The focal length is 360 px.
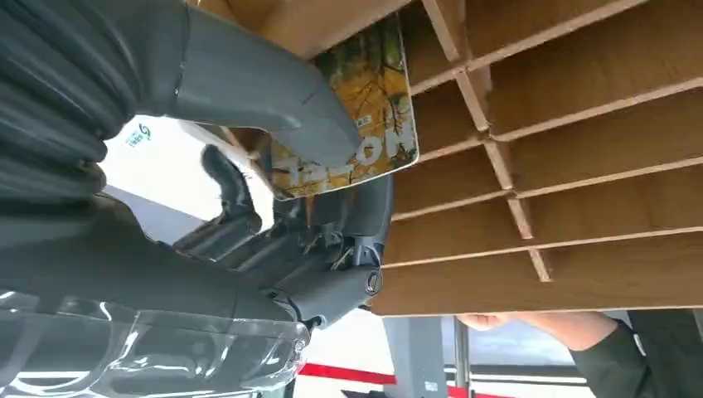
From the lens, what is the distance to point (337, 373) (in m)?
1.428

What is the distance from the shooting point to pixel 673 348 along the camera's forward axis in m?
0.577

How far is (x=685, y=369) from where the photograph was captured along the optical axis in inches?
22.05

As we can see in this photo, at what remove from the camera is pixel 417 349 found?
1.368 m

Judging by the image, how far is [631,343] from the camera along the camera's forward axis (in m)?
0.615

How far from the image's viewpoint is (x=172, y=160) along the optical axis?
288 mm
